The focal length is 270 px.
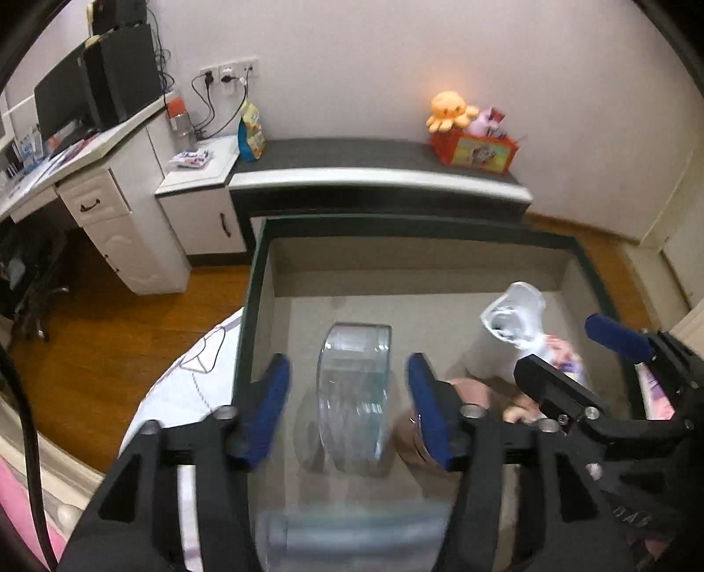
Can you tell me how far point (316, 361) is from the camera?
0.550ft

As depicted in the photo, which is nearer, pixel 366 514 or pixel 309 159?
pixel 366 514

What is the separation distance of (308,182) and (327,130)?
0.37 meters

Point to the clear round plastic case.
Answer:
[354,392]

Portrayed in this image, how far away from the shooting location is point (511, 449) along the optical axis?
6.1cm

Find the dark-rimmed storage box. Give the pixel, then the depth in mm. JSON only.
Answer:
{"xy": [260, 264], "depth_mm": 152}

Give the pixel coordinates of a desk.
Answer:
[88, 176]

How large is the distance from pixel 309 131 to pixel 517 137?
98.3 cm

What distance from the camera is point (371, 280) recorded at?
0.661 feet

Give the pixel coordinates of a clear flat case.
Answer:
(352, 537)

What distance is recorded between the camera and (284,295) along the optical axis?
0.622ft

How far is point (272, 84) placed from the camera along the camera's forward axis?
791 millimetres

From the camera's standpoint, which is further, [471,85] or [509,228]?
[471,85]

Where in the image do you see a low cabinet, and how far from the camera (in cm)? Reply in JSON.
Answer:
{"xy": [374, 172], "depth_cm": 84.8}

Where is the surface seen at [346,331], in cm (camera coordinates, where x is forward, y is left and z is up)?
(12.5, 0.0, -1.9)

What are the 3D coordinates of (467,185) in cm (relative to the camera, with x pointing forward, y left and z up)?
(84.4, -43.1, 36.9)

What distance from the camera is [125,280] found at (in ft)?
2.89

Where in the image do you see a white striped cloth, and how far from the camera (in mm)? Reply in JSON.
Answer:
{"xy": [194, 387], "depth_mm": 152}

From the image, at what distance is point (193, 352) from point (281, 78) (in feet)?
3.44

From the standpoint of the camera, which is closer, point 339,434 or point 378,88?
point 339,434

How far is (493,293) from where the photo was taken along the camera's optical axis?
0.670 ft

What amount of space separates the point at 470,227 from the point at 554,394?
13.0 cm

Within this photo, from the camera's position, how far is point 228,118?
868 mm
